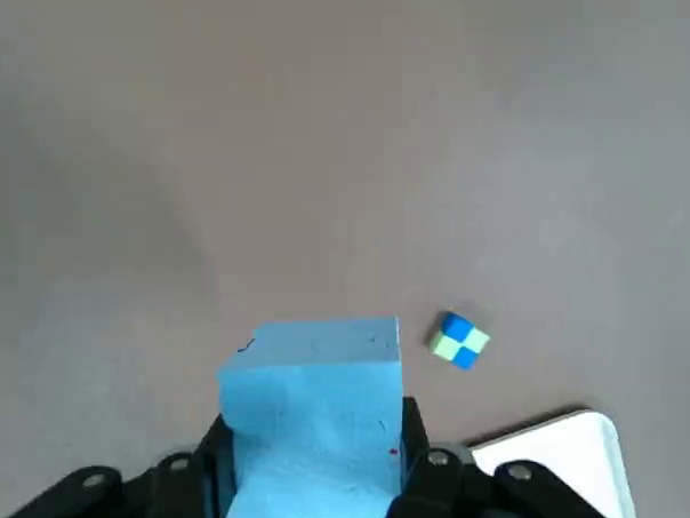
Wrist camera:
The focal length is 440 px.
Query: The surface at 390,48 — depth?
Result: 379 mm
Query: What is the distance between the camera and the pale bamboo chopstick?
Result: I can't answer that: there isn't a pale bamboo chopstick in the photo.
